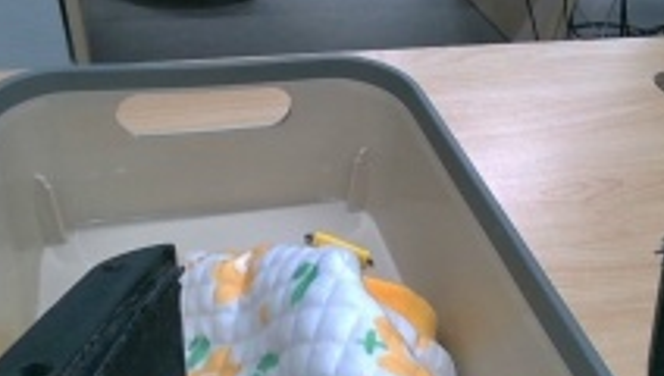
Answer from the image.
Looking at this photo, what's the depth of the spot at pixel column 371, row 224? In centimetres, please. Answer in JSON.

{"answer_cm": 37.6}

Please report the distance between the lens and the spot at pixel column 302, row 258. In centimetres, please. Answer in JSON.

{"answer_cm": 22.1}

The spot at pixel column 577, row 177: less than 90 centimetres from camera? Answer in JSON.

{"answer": true}

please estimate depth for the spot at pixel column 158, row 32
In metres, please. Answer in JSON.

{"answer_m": 1.701}

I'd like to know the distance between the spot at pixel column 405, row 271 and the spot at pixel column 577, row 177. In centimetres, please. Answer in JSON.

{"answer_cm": 16.1}

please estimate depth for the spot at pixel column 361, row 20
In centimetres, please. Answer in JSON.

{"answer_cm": 185.6}

